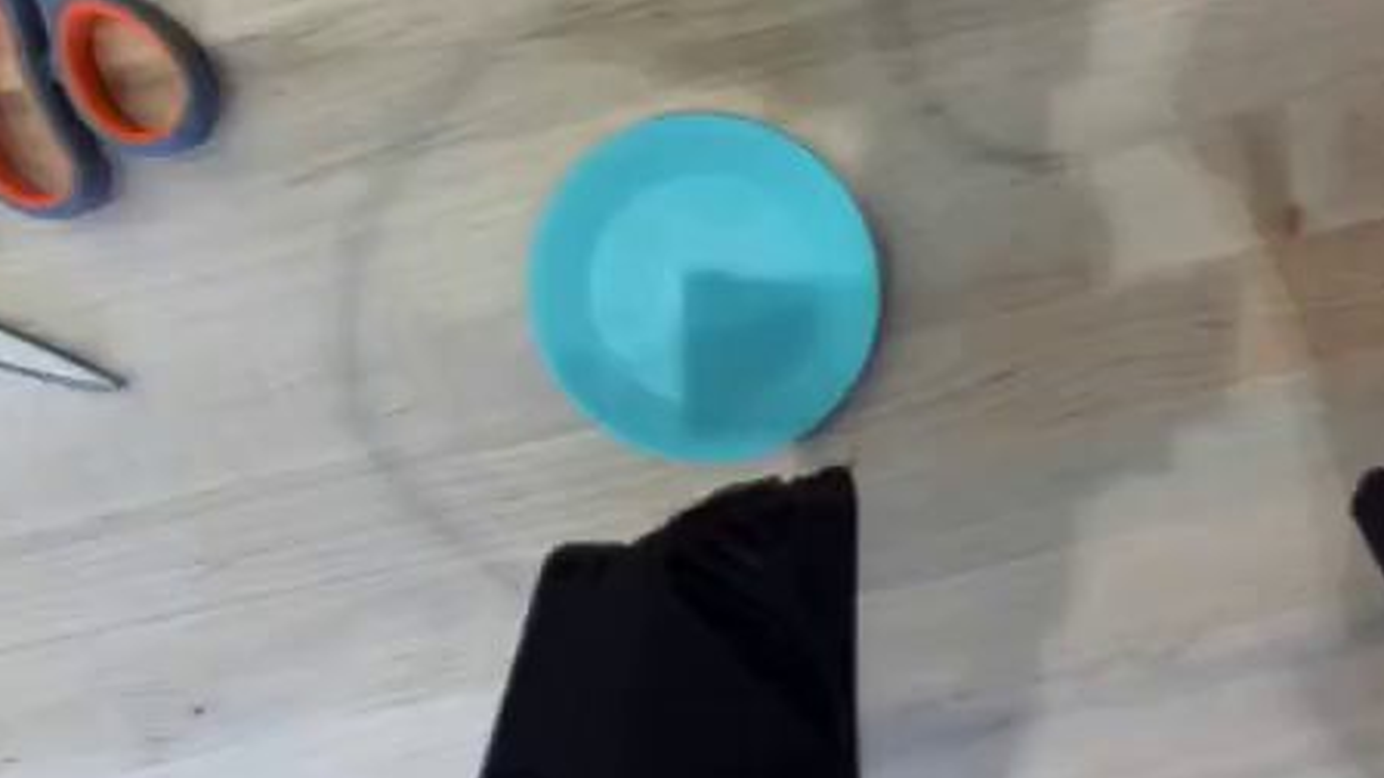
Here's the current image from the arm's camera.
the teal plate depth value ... 37 cm.
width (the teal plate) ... 11 cm.
